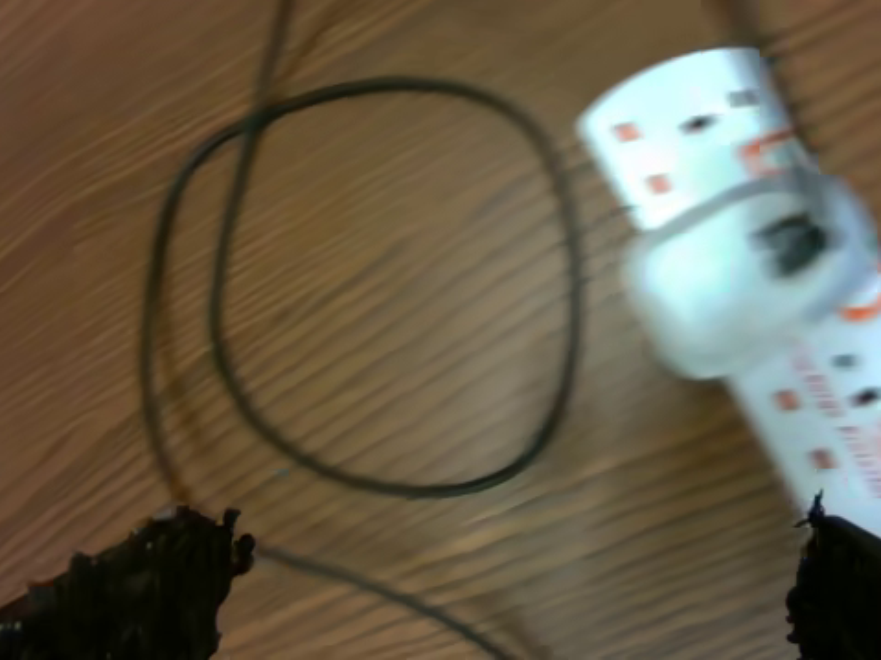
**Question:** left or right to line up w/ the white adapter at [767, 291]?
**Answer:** Right

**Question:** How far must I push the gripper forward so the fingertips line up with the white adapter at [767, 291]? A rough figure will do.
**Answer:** 9 cm

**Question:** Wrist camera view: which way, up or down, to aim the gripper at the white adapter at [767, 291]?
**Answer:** Up

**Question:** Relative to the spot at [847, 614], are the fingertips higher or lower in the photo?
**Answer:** Higher

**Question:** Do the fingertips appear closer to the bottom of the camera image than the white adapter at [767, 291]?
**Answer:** Yes

